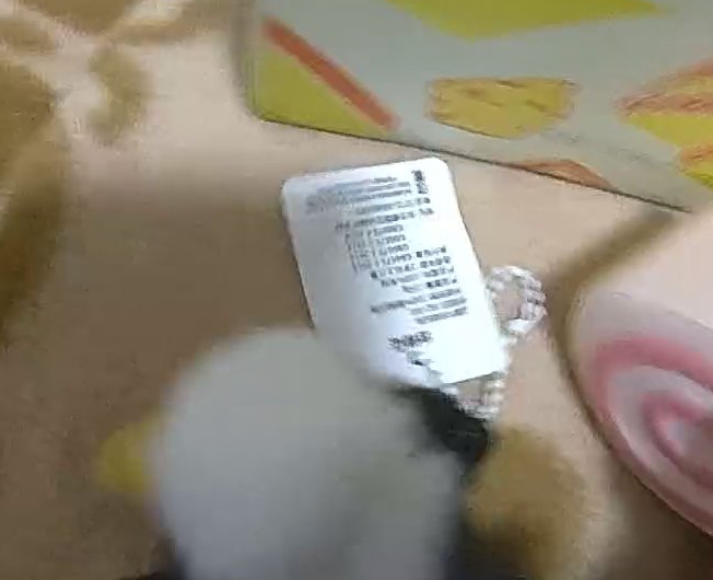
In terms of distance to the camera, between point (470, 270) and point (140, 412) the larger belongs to point (470, 270).
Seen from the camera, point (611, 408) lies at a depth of 0.130 meters.
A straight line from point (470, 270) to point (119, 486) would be 0.088 meters long.
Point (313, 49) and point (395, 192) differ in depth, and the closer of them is point (313, 49).
